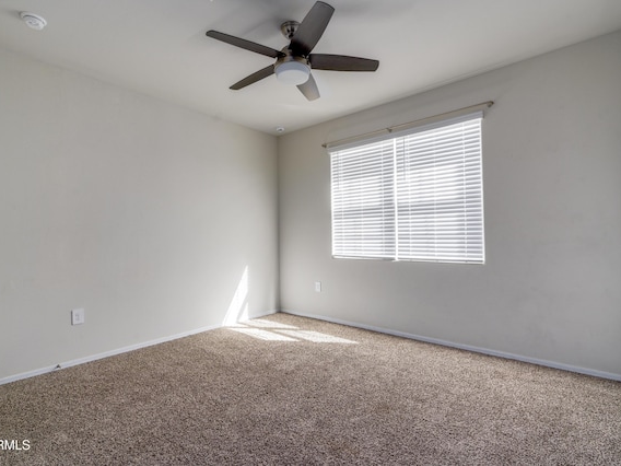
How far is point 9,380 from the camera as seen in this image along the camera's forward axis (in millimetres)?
2455

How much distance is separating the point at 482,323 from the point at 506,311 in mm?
229

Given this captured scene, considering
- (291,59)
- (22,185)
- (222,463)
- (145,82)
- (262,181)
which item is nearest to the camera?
(222,463)

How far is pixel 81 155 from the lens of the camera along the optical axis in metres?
2.88

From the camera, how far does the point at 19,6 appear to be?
2.02 meters

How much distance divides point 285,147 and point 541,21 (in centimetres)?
299

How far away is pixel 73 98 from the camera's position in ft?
9.32

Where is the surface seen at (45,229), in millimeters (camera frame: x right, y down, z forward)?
(-2090, -30, 2659)

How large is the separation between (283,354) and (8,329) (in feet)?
6.84

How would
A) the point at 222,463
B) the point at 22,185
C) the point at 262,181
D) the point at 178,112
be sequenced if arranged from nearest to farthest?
1. the point at 222,463
2. the point at 22,185
3. the point at 178,112
4. the point at 262,181

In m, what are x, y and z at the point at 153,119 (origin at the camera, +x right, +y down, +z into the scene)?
(-1.57, -1.13, 3.39)

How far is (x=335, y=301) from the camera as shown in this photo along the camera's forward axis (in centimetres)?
413

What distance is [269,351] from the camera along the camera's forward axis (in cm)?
309

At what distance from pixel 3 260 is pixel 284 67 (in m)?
2.44

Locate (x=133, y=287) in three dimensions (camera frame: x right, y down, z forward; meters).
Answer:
(-1.67, 0.51, 3.22)

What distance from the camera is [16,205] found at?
2525mm

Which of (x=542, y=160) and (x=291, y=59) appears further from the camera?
(x=542, y=160)

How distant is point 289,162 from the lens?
461cm

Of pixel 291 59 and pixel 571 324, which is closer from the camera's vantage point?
pixel 291 59

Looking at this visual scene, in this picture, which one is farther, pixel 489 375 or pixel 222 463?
pixel 489 375

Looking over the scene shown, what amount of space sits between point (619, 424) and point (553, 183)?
64.9 inches

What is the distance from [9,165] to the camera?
98.2 inches

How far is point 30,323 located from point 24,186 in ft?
3.42
